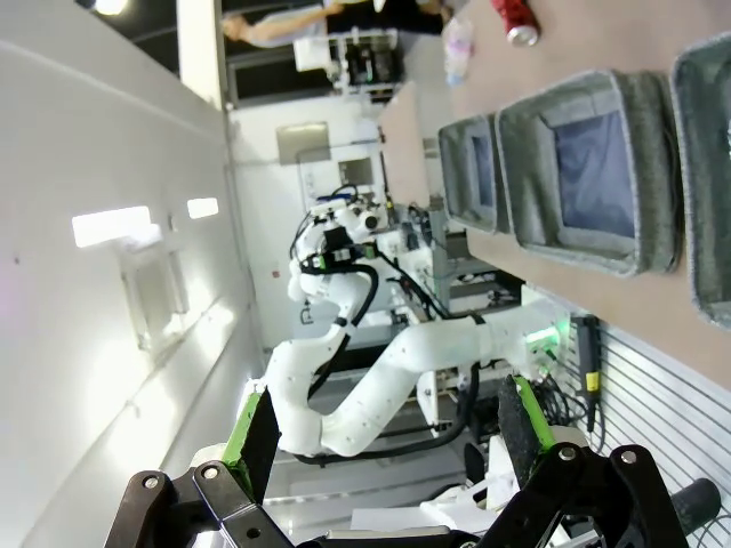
(1) Estimate how far from the lens the point at [356, 170] is. [m] Leave out the unit.
Solution: 6.18
(2) Is the gap between the camera and the point at [565, 232] smaller than 1.5 meters?
Solution: Yes.
(3) Report the depth value at the point at [65, 356]. [m] Leave out the unit.
Solution: 1.71
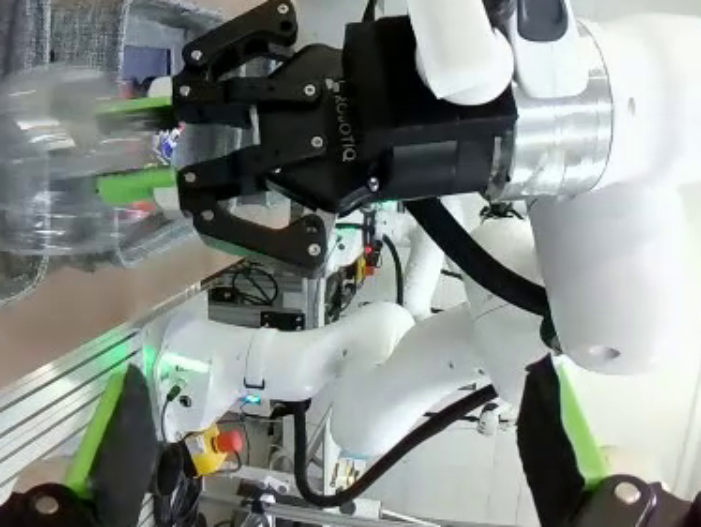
(4) Estimate how far from the lens the point at [347, 415] is. [m] Leave out the unit.
Solution: 0.99
(5) Is the gap between the camera and the point at [685, 522] smaller than 0.05 meters?
Solution: No.
(6) Report the depth value at the point at [600, 255]. [m] Leave out the unit.
Solution: 0.34
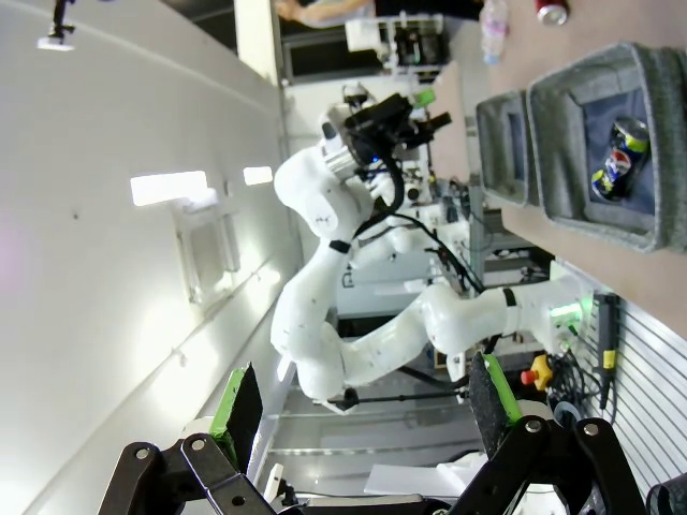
(7) Estimate how far from the lens the point at [108, 34] is. [m] Leave out the unit.
Solution: 1.81
(8) Is the gap between the camera and the point at [443, 210] smaller than 3 meters?
Solution: Yes.
(9) Report the depth value at the point at [151, 430]. [m] Leave out the unit.
Solution: 2.04
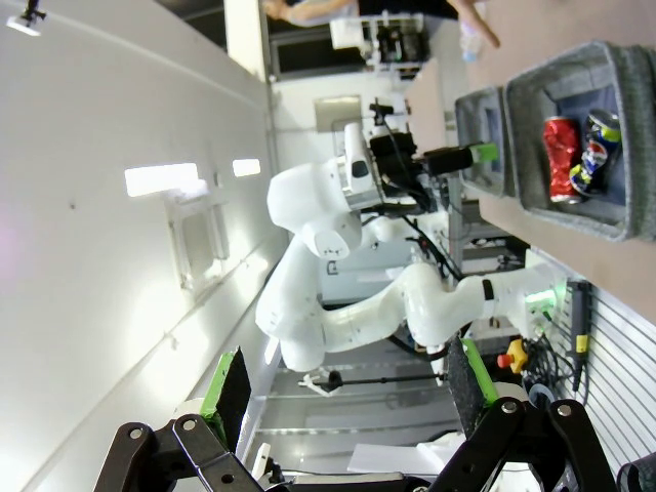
(10) Estimate how far from the lens the point at [34, 153] is. [m] Leave out the unit.
Solution: 1.36
(11) Is the gap between the camera and the point at [491, 264] smaller than 3 meters?
Solution: Yes.
(12) Report the depth value at the point at [171, 331]. [m] Leave out the unit.
Solution: 2.51
